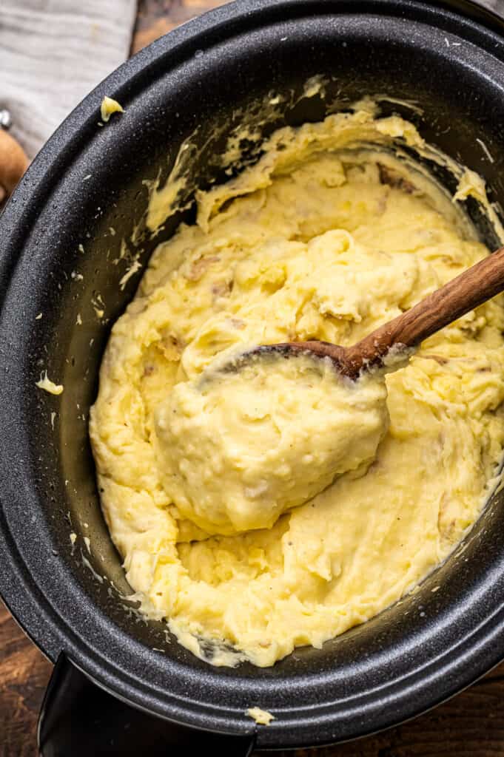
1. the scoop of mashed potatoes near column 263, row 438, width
Around 69 millimetres across.
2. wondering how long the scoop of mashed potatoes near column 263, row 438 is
I'd say 100 millimetres.
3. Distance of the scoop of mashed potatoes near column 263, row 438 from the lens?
I'd estimate 509 millimetres.
